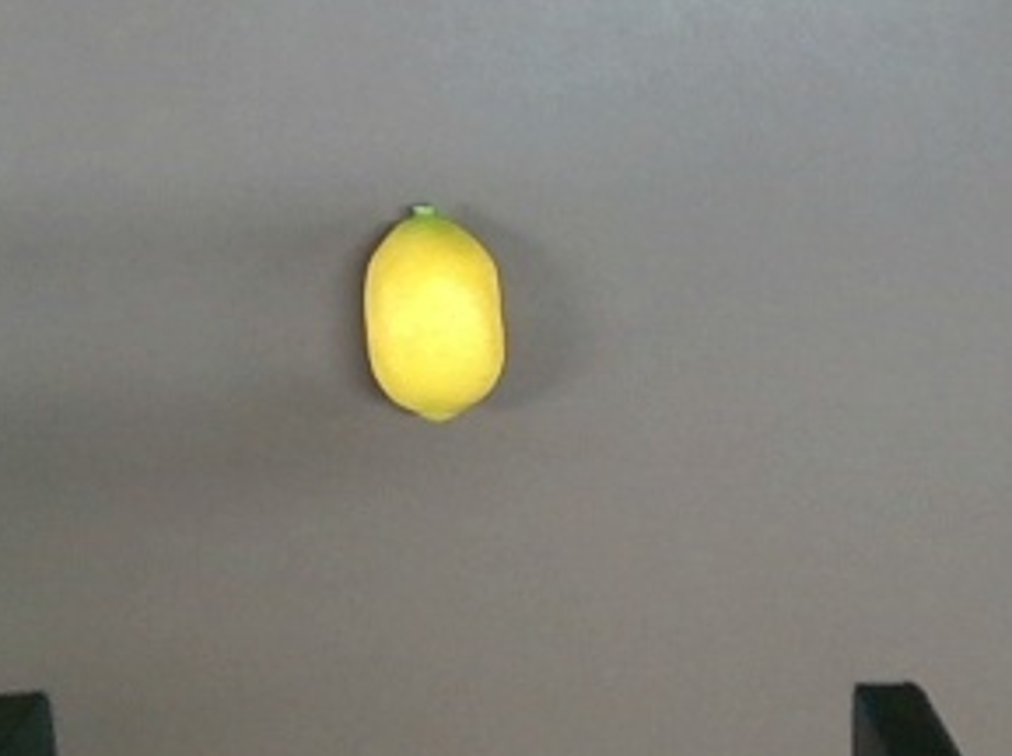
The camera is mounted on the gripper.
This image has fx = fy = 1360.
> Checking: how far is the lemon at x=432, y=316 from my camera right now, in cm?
roughly 56.1 cm
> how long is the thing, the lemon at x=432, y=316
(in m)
roughly 0.090 m
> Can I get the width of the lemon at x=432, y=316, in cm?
roughly 6.1 cm
